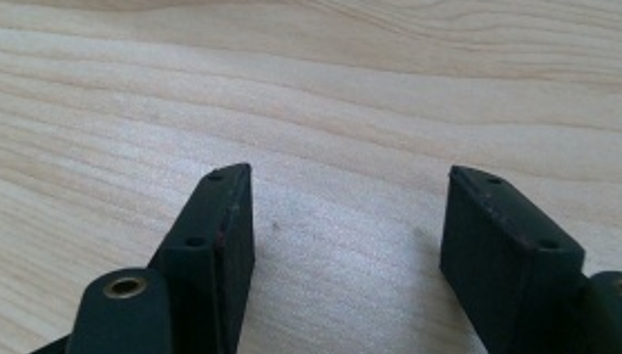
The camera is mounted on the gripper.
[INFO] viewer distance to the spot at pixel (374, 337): 0.10 m
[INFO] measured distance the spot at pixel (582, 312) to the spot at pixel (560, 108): 0.08 m
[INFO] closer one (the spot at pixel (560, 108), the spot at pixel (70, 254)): The spot at pixel (70, 254)
